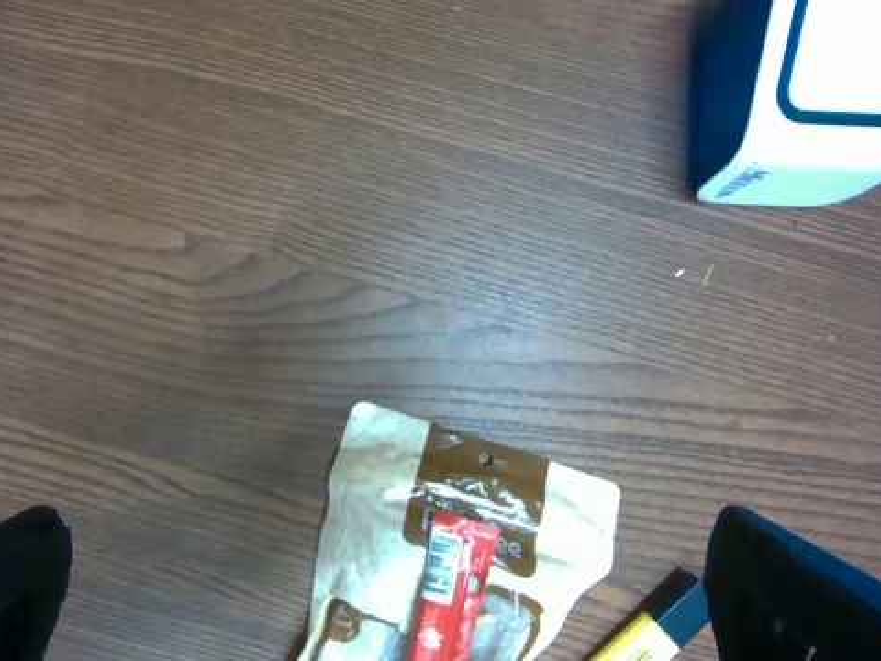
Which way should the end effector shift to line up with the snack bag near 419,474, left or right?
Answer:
right
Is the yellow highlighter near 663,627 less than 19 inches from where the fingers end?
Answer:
yes
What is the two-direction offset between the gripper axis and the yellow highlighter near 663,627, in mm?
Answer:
right: 151, then down: 206
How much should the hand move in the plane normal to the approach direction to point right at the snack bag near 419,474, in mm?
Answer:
right: 21, then down: 135
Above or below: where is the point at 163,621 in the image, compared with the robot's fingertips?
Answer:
below
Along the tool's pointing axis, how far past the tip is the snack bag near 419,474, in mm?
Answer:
180
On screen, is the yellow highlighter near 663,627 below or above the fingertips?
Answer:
below
